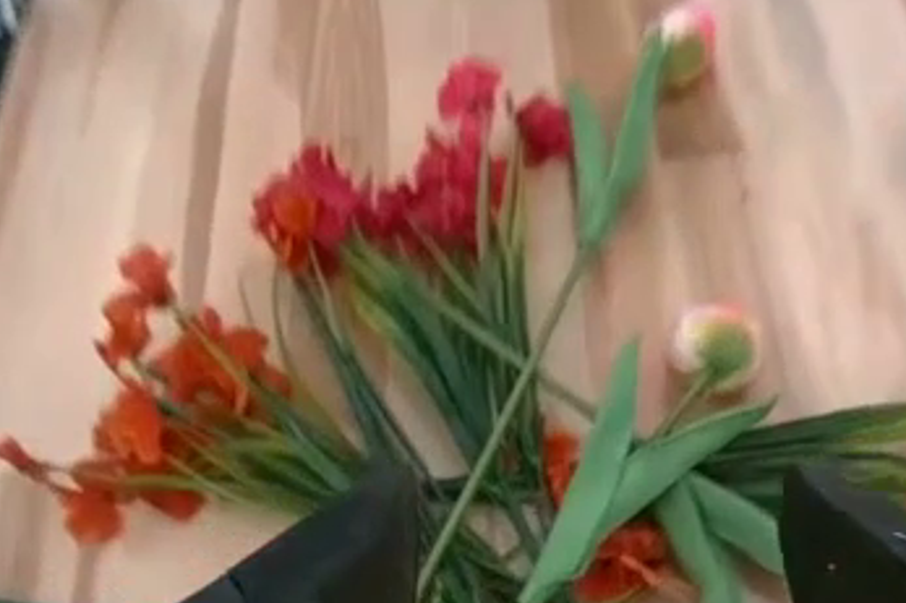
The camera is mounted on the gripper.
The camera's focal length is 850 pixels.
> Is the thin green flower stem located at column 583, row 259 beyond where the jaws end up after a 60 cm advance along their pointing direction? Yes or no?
no
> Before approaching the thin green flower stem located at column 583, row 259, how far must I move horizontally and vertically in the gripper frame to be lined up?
right 1.2 cm, down 3.4 cm
